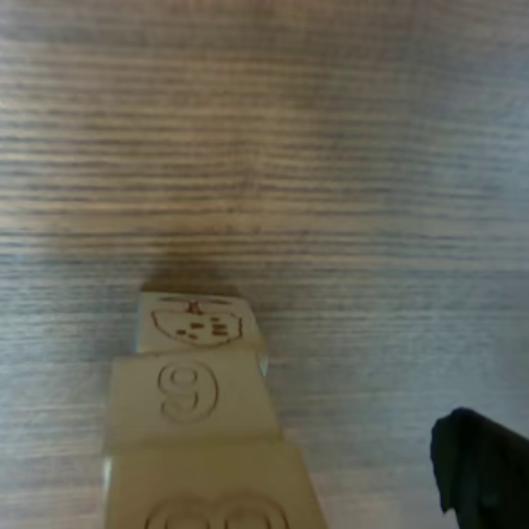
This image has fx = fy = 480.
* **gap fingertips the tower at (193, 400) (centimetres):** 1.0
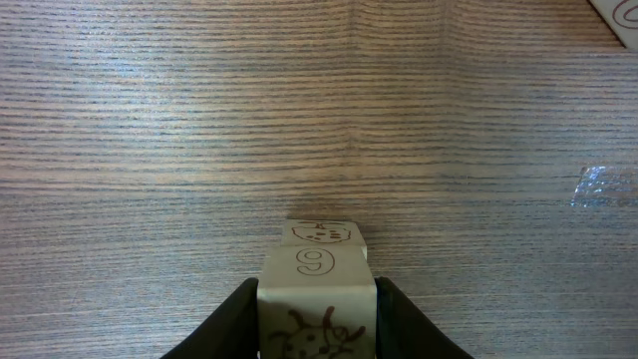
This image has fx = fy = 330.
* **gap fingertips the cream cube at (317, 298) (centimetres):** 1.6
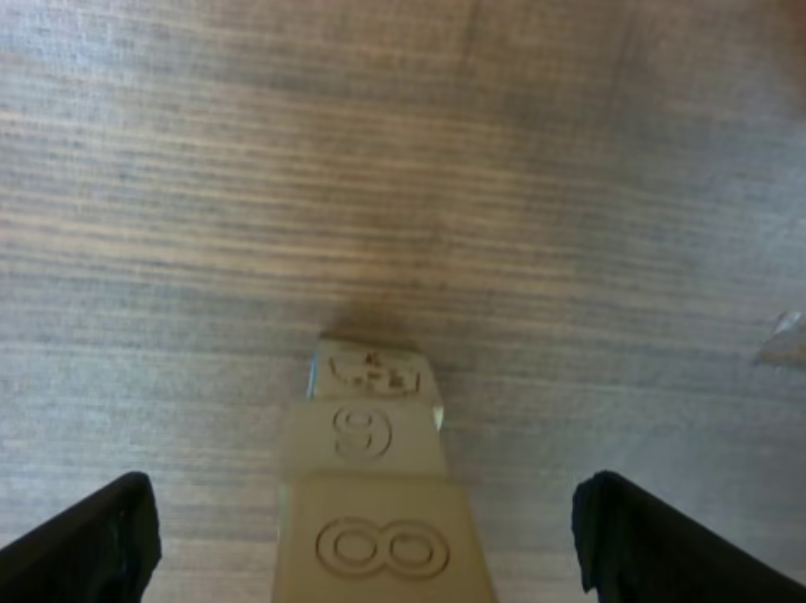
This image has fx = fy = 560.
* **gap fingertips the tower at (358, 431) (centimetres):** 1.6
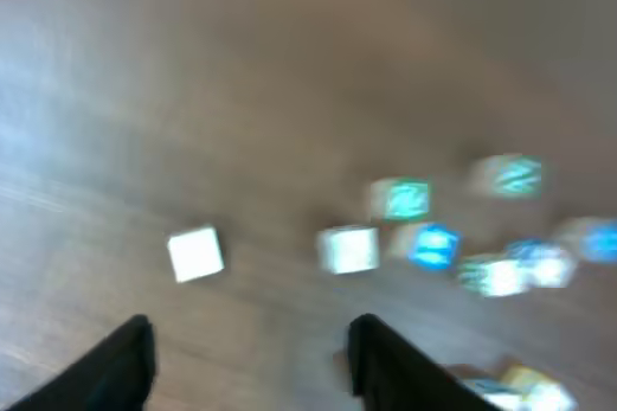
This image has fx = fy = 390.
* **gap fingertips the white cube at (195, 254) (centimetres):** 18.7
